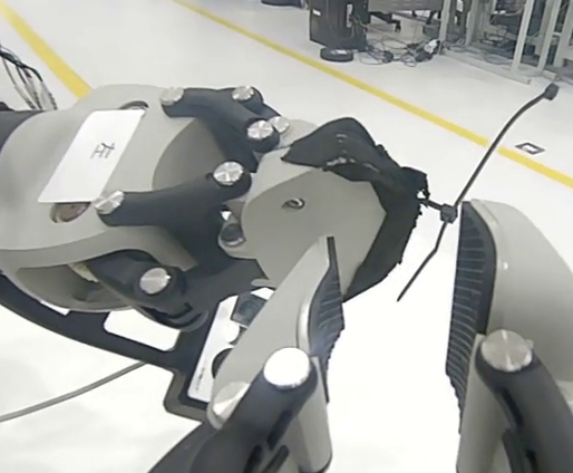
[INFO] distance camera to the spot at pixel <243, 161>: 16.7 centimeters
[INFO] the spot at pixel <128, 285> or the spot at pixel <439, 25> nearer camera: the spot at pixel <128, 285>
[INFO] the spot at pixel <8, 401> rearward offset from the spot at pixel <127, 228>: 22.1 centimeters
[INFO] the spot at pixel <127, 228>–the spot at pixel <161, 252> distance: 1.1 centimeters
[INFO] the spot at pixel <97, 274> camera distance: 15.5 centimeters
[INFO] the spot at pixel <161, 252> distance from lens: 15.3 centimeters
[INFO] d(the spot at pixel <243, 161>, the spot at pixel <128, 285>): 5.1 centimeters
